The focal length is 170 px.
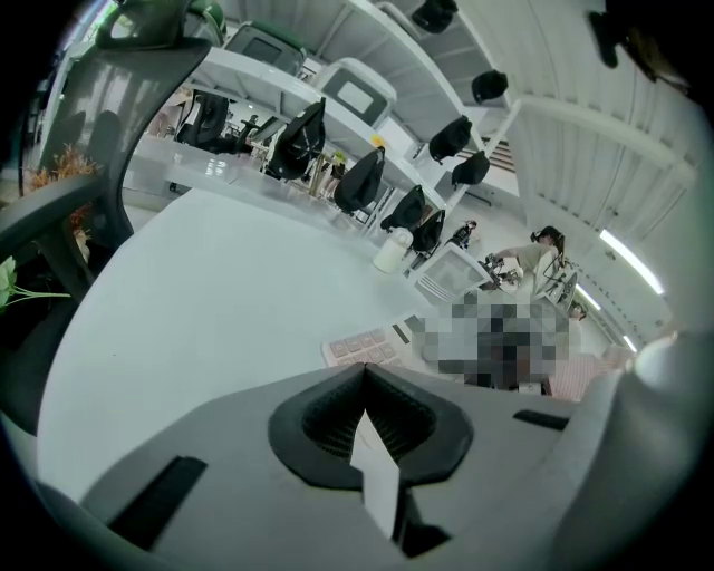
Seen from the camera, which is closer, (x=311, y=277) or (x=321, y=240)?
(x=311, y=277)

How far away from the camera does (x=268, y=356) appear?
135 mm

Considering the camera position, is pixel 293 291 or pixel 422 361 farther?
pixel 293 291

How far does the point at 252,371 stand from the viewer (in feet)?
0.381

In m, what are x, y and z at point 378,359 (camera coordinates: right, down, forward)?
(0.021, 0.085, 0.179)

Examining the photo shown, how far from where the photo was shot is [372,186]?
57.4 centimetres

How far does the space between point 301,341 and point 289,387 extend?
0.100 meters

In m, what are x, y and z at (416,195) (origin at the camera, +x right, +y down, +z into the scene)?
(0.244, -0.380, 0.654)

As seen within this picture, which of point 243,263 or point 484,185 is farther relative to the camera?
point 484,185

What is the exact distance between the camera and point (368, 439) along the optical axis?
0.114m

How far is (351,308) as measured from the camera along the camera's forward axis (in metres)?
0.272

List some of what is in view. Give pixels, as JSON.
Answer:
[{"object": "calculator", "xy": [364, 347]}]

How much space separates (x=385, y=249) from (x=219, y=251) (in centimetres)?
40.0

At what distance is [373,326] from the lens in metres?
0.265

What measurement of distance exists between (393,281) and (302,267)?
11.10 inches

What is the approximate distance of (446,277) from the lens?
1.114 metres

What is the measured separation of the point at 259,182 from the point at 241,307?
0.765m

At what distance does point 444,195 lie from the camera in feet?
13.000
